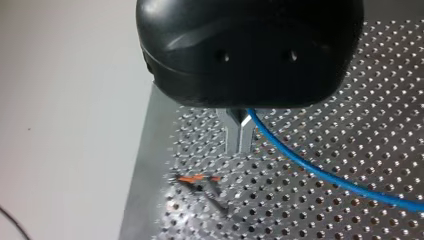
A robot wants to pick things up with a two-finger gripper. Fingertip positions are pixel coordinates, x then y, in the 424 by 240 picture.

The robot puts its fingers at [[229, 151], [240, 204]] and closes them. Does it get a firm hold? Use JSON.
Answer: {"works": false, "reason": "misses"}

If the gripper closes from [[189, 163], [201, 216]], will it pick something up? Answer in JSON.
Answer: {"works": true}

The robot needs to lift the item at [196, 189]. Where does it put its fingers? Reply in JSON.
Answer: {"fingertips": [[194, 207], [197, 172]]}

